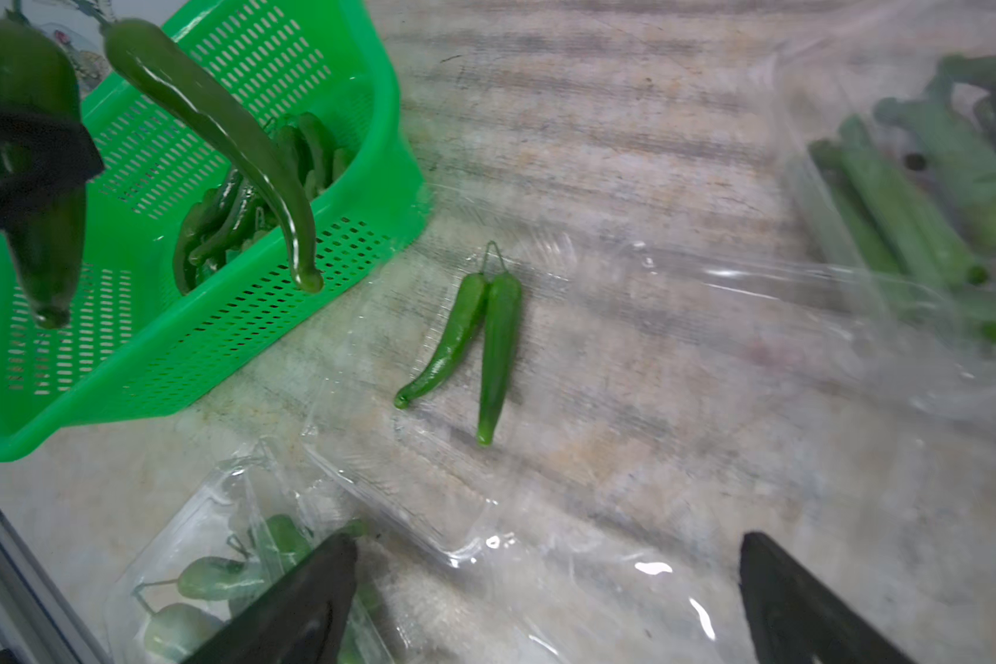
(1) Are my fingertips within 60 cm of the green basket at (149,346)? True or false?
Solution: True
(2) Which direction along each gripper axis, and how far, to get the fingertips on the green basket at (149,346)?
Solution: 24.2 cm left; 2.4 cm down; 14.7 cm forward
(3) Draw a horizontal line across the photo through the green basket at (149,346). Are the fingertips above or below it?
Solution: Below
